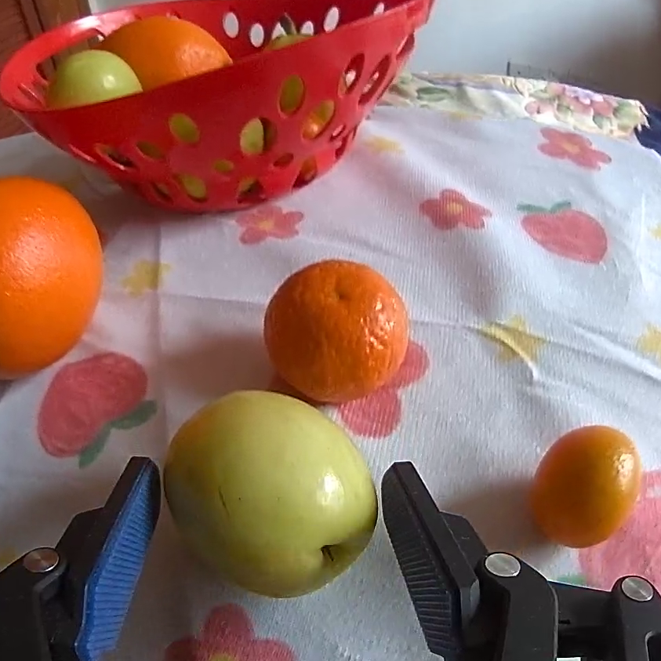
the bumpy mandarin-the glossy green apple closer to camera: the glossy green apple
the bumpy mandarin est. width: 4.6 centimetres
camera-to-small oval kumquat distance: 10.1 centimetres
